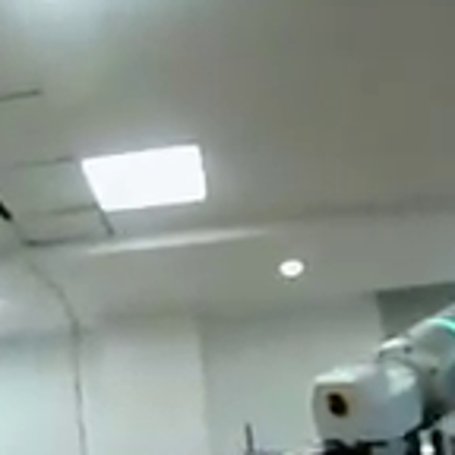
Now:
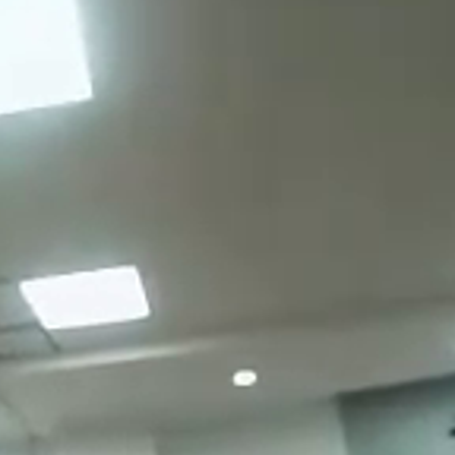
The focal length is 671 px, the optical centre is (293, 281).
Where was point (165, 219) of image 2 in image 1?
[230, 98]
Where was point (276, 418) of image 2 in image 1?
[319, 310]
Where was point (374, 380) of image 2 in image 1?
[416, 279]
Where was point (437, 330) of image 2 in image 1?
out of view
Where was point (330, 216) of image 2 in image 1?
[388, 103]
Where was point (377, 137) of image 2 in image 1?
[439, 26]
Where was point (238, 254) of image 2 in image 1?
[297, 138]
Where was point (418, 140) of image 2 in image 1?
out of view
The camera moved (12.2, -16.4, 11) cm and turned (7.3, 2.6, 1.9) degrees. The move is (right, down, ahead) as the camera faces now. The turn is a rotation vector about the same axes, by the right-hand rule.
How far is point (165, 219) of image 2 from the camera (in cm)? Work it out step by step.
Same point in image 1: (230, 98)
Lens distortion: too large to triangulate
Depth ≈ 287.6 cm
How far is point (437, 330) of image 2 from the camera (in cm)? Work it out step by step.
Same point in image 1: out of view, so can't triangulate
Depth ≈ 465.3 cm
